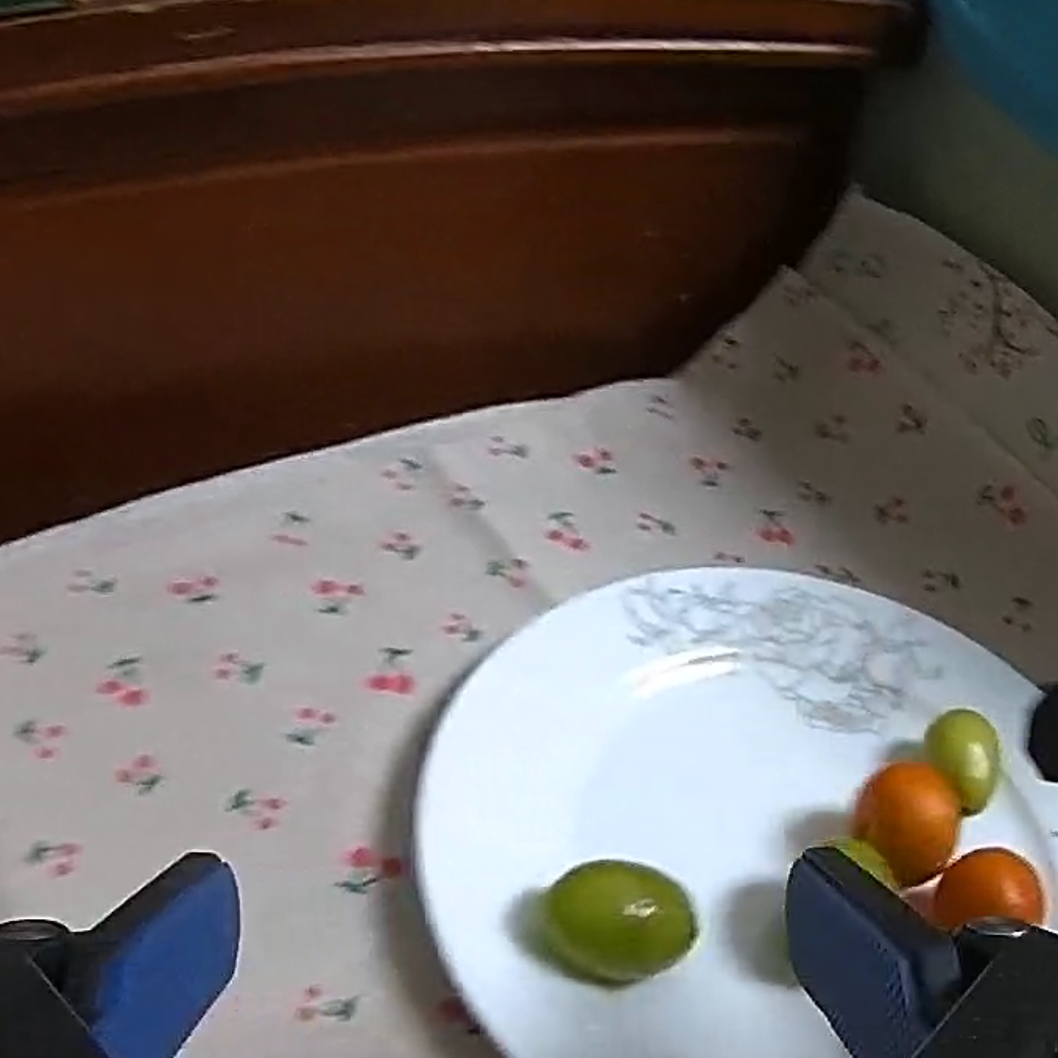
[INFO] object width the green fruit seen at (611, 918): 3.6 centimeters.
[INFO] camera depth of the green fruit seen at (611, 918): 25.1 centimeters.
[INFO] distance from camera to the white plate: 32.5 centimeters.
[INFO] the green fruit seen at (611, 918) to the white plate seen at (698, 728) straight line: 8.6 centimeters.
